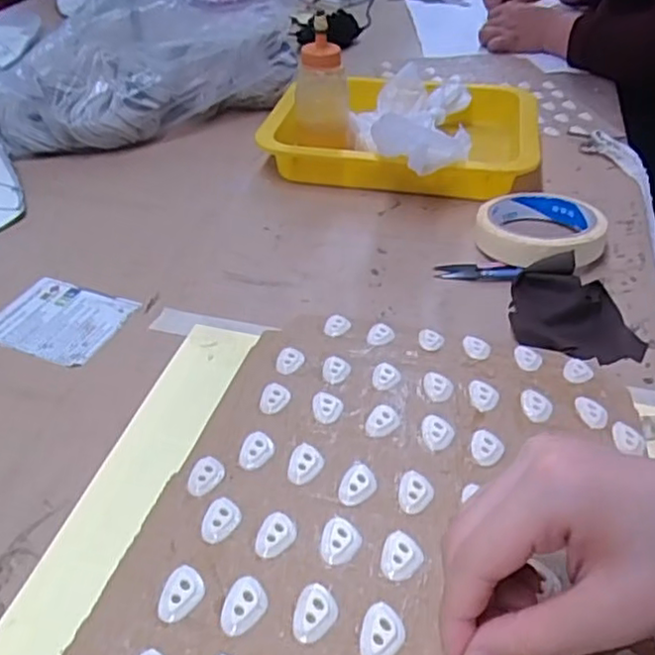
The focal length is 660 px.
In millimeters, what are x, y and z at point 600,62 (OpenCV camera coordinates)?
(372, -361, 899)

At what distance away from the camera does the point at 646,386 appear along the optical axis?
1.352ft

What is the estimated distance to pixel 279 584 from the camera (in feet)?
0.922

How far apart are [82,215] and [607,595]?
0.491 meters

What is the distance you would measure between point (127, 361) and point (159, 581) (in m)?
0.182

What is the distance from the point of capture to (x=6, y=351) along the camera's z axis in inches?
16.98

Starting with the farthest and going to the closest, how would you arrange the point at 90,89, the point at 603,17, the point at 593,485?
the point at 603,17
the point at 90,89
the point at 593,485

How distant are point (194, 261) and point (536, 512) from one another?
0.357 m

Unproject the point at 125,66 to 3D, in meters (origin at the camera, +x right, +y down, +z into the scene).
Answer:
(-0.202, -0.260, 0.654)

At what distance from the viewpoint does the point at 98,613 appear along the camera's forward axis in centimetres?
27.0

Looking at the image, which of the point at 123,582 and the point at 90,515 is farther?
the point at 90,515

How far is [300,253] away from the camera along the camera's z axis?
519mm

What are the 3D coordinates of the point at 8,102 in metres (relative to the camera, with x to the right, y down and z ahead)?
(-0.303, -0.214, 0.622)

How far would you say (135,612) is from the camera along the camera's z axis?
0.881 feet

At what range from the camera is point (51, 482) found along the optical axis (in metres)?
0.357

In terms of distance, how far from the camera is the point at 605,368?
425 mm

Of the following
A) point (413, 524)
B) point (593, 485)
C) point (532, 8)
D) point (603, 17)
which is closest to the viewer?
point (593, 485)

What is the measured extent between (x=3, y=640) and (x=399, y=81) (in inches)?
22.87

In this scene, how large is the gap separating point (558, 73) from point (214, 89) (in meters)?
0.514

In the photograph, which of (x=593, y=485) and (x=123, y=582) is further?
(x=123, y=582)

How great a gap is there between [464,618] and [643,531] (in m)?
0.069

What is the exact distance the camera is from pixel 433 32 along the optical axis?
1.089 m

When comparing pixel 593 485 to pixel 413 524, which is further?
pixel 413 524
